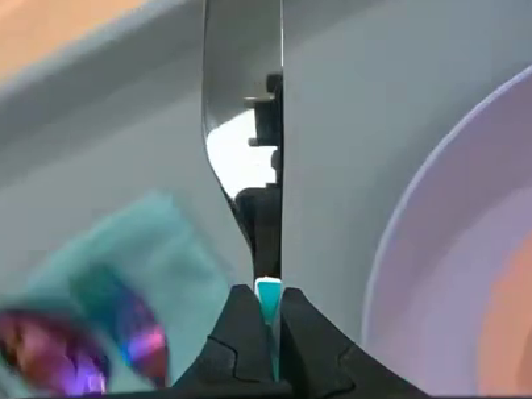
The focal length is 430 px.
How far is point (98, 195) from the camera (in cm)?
21.0
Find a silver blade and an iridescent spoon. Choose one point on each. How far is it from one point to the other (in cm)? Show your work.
Silver blade: at (242, 19), depth ≈ 10.6 cm
Iridescent spoon: at (49, 350), depth ≈ 21.1 cm
Difference across the image ≈ 14.6 cm
Depth difference = 21.1 - 10.6 = 10.5 cm
Straight-line distance = sqrt(difference across the image^2 + depth difference^2) = sqrt(14.6^2 + 10.5^2) = 18.0 cm
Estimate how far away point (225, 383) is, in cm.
6.0
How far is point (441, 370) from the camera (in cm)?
20.2
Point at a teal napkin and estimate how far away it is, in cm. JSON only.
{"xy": [142, 242], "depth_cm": 20.7}
